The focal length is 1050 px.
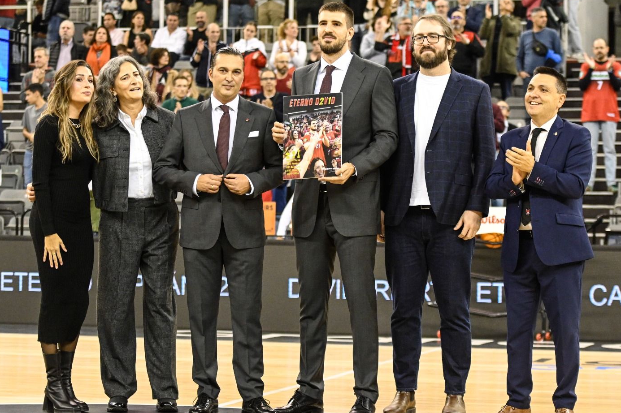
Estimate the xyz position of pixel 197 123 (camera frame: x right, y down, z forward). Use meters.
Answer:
(-0.68, -0.50, 6.38)

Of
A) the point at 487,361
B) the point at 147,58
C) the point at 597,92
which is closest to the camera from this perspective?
the point at 487,361

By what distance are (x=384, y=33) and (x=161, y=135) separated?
9.26m

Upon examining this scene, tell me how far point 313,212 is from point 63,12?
14387mm

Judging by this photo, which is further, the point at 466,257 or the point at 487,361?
the point at 487,361

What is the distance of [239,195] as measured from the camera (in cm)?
625

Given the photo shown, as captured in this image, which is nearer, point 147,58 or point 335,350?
point 335,350

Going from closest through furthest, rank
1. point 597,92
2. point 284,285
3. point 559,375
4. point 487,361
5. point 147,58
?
1. point 559,375
2. point 487,361
3. point 284,285
4. point 597,92
5. point 147,58

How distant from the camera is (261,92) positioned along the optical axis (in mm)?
15195

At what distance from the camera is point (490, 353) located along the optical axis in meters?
9.81

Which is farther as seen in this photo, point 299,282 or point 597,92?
point 597,92

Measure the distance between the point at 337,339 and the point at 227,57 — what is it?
5244 millimetres

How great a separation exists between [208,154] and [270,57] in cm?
1064

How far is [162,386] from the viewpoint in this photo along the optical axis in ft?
20.9

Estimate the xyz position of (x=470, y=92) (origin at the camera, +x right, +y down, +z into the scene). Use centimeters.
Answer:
(95, -68, 623)

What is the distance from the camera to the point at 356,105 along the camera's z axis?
614 centimetres

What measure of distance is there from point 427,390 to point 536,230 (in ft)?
6.26

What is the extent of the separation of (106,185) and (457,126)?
2.14m

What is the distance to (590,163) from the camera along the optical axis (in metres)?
6.14

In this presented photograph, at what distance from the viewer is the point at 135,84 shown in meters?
6.42

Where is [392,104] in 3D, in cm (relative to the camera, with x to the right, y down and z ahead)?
(48, -60, 619)

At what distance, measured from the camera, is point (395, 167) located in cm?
622

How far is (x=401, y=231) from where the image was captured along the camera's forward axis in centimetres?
619
